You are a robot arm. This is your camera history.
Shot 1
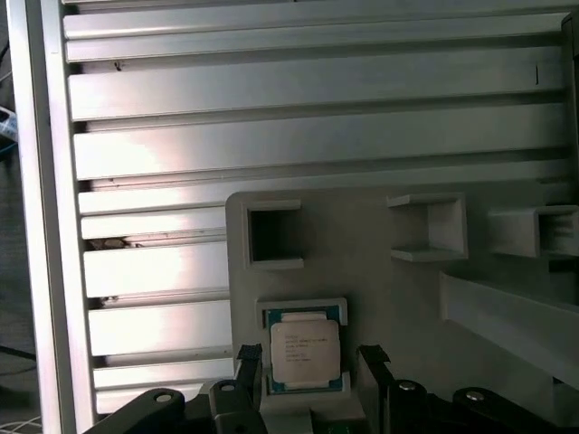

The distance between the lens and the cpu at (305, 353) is 8.7 inches.
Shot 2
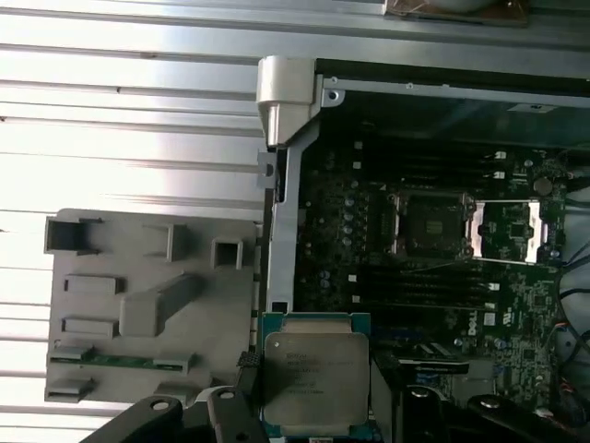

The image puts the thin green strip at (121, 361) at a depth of 15.1 inches.
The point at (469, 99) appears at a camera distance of 9.6 inches.
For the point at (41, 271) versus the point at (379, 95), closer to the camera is the point at (379, 95).
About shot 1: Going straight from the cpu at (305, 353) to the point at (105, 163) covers 7.1 inches.
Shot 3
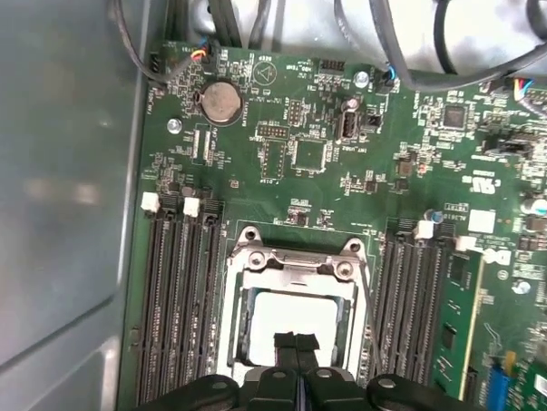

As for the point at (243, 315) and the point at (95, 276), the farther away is the point at (243, 315).
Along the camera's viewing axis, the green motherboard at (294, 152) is 7.6 inches out.
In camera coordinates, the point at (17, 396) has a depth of 4.7 inches.
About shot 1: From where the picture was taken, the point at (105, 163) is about 9.4 inches away.
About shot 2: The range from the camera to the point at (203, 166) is 15.8 inches.
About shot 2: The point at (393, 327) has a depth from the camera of 15.3 inches.
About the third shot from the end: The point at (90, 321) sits 9.4 inches from the camera.
